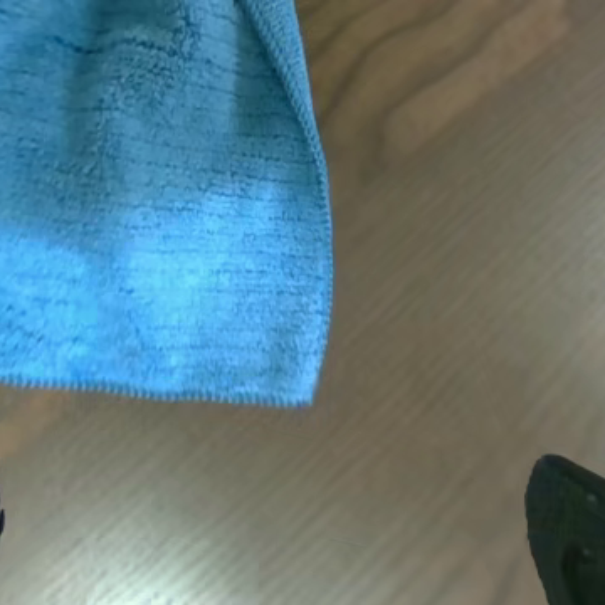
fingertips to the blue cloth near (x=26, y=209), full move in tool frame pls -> 3.1 in left, 0.9 in up, 4.3 in forward
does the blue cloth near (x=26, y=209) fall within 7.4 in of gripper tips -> Yes
